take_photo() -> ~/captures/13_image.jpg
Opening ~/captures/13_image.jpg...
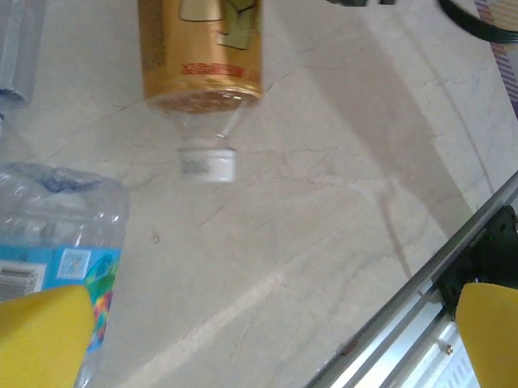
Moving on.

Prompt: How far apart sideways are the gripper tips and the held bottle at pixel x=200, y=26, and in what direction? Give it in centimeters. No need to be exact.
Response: 3 cm left

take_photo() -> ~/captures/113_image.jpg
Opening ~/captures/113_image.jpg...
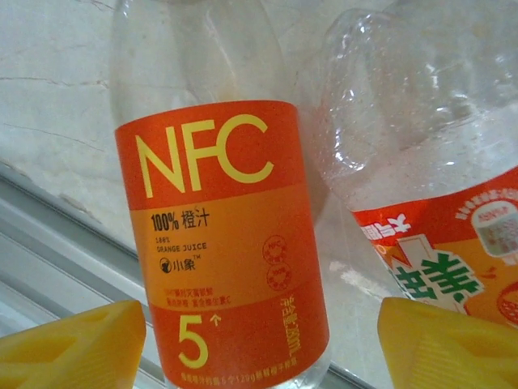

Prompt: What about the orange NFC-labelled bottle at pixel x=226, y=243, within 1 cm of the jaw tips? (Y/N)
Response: N

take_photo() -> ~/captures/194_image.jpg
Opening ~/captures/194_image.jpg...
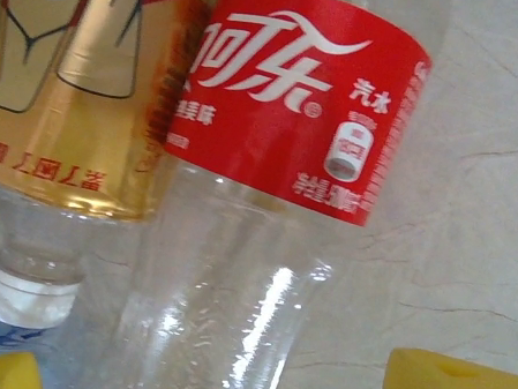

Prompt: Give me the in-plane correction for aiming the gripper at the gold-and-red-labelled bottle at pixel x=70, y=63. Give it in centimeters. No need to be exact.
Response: 4 cm left, then 5 cm up

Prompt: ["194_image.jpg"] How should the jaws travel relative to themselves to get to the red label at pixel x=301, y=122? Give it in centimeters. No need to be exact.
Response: 2 cm right, then 4 cm up, then 3 cm forward

